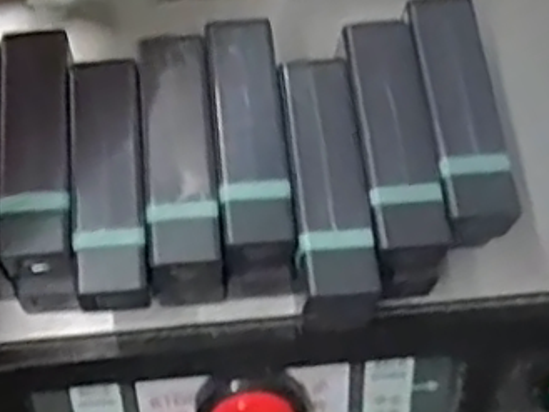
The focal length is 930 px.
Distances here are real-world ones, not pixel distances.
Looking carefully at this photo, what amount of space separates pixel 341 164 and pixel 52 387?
0.149 meters

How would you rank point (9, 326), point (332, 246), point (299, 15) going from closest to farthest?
point (332, 246) < point (9, 326) < point (299, 15)

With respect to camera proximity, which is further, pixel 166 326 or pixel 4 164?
pixel 166 326

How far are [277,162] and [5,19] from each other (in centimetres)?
15.6

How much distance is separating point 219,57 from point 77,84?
0.176 feet

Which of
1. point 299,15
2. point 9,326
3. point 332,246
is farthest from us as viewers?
point 299,15

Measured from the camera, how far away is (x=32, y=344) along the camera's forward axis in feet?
1.164

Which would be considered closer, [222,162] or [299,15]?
[222,162]

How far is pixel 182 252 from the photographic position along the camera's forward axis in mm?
313

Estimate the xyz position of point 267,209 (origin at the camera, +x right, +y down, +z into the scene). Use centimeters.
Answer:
(-0.2, 0.1, 32.0)

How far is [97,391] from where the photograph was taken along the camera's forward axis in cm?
37.6

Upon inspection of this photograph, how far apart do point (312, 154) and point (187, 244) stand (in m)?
0.055

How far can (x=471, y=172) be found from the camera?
32.9cm

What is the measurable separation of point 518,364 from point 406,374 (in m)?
0.048

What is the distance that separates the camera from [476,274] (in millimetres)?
369

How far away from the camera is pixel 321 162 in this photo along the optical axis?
32.7 cm

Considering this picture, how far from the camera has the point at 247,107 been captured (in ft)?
1.093

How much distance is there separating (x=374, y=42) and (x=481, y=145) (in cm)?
5.5

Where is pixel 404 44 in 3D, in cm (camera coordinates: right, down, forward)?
(4.8, -6.0, 34.8)

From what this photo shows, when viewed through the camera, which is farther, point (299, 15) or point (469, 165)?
point (299, 15)

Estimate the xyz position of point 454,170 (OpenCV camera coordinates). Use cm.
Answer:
(6.2, -1.2, 32.9)

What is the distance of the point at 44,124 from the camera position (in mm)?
329

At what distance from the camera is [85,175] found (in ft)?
1.056
